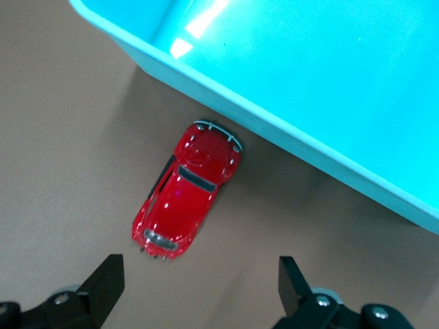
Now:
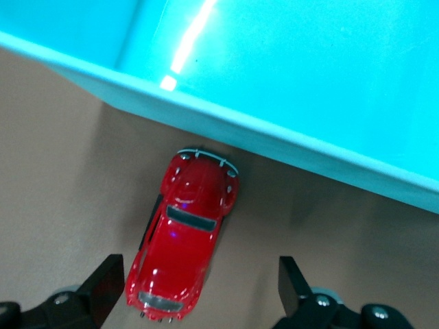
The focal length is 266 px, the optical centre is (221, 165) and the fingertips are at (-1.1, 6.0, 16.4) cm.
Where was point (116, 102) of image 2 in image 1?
[148, 69]
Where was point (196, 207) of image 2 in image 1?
[202, 171]
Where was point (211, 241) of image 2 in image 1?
[209, 200]
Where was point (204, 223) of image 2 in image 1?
[206, 185]
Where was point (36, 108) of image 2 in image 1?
[79, 61]
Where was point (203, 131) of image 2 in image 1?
[219, 109]
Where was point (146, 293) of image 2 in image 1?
[150, 231]
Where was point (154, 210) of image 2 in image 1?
[166, 166]
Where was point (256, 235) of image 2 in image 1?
[247, 205]
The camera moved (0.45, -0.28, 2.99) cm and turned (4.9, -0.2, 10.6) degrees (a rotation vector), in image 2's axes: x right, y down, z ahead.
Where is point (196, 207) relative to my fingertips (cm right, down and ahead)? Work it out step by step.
Same point in image 1: (202, 171)
Lens distortion: small
With the camera's turn undone = (202, 171) rotated by (-4.9, 0.2, -10.6) degrees = (206, 197)
Shift in x = 206 − 196 = 10 px
Pixels from centre = 206 − 221 = -15 px
Depth = (focal length × move right − pixels from centre × move ahead) / shift = (266 × 0.45 − (-15) × 2.99) / 10 = (119.7 − (-44.85)) / 10 = 164.55 / 10 = 16.5 cm
Right of the camera = (x − centre x) × depth / focal length = (196 − 221) × 16.5 / 266 = -1.6 cm
Down from the camera = (y − centre y) × depth / focal length = (207 − 165) × 16.5 / 266 = 2.6 cm
From the fingertips = (right, down, depth) − fingertips = (-1.6, 2.6, 16.5) − (-1.1, 6.0, 16.4) = (-0.5, -3.4, 0.1) cm
Between the fingers? no
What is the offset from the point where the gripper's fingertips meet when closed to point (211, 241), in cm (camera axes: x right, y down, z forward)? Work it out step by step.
Same point in image 1: (209, 200)
Lens distortion: small
With the camera's turn undone = (209, 200) rotated by (-4.9, 0.2, -10.6) degrees = (219, 225)
Shift in y = 225 − 241 = -16 px
Pixels from centre = 225 − 165 = 60 px
Depth = (focal length × move down − pixels from centre × move ahead) / shift = (266 × (-0.28) − 60 × 2.99) / (-16) = (-74.48 − 179.4) / (-16) = -253.88 / (-16) = 15.9 cm
Right of the camera = (x − centre x) × depth / focal length = (211 − 221) × 15.9 / 266 = -0.6 cm
Down from the camera = (y − centre y) × depth / focal length = (241 − 165) × 15.9 / 266 = 4.5 cm
From the fingertips = (right, down, depth) − fingertips = (-0.6, 4.5, 15.9) − (-1.1, 6.0, 16.4) = (0.5, -1.5, -0.5) cm
Between the fingers? maybe
